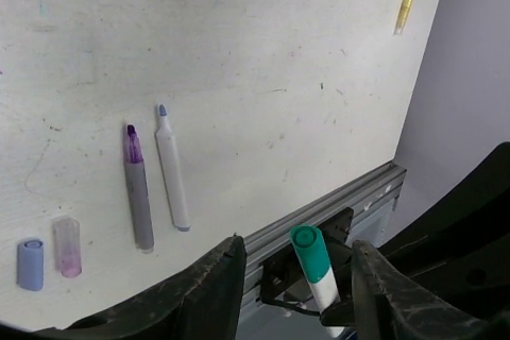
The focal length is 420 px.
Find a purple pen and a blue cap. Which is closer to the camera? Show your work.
Purple pen: at (134, 167), depth ≈ 28.0 cm
Blue cap: at (30, 250), depth ≈ 24.4 cm
Compare the depths: 24.4 < 28.0
Closer: blue cap
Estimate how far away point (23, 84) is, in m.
0.212
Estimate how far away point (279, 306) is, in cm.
58.2
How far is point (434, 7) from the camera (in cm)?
59.4
